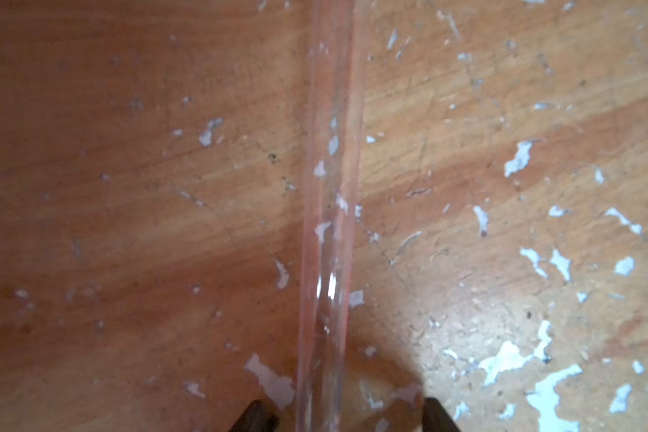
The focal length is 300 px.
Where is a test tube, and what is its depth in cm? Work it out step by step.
Position in the image: (336, 88)
Edge pixels: (303, 229), (353, 232)
Span in pixels = √((353 − 303)² + (232 − 229)²) = 50 px
Real span ≈ 1.5 cm
Distance = focal length × real span ÷ span in pixels = 300 × 1.5 ÷ 50 = 9.0 cm
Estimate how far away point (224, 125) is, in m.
0.084
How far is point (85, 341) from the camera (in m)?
0.090
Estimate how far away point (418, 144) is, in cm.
8.8
